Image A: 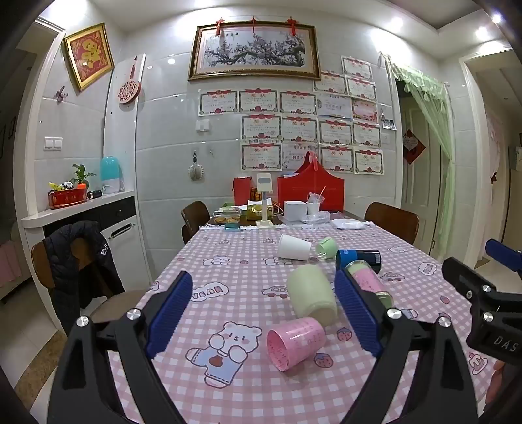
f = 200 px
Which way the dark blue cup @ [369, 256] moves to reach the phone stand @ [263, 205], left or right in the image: left.
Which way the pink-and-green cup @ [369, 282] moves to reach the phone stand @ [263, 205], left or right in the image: left.
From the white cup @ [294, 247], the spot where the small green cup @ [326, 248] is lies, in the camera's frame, 9.3cm right, 0.4cm down and 0.7cm back.
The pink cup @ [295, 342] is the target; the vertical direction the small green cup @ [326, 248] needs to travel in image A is down.
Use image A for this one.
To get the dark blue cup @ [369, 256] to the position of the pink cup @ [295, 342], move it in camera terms 21.4cm left, 6.1cm down and 21.6cm back.
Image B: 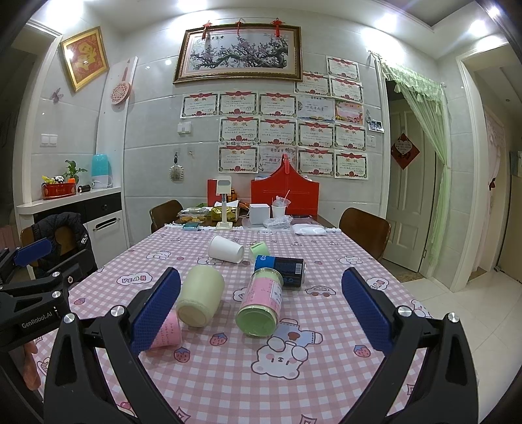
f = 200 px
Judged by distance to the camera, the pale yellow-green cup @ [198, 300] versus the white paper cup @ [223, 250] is closer.
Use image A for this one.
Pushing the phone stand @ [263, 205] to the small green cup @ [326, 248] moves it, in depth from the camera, closer
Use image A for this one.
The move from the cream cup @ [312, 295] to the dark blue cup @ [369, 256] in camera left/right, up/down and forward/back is 17.7cm right, 2.9cm up and 13.4cm forward.
